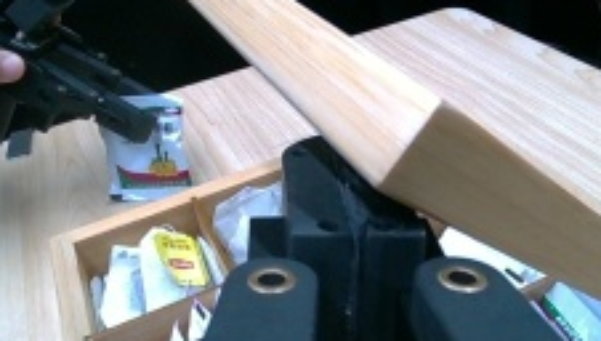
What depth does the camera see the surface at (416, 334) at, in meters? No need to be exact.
0.07
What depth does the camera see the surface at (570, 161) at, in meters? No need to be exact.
0.44
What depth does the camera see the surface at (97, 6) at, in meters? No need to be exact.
1.16
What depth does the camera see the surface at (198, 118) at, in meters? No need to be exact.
0.53
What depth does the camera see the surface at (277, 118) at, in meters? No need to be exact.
0.52
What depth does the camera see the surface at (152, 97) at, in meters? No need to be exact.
0.43
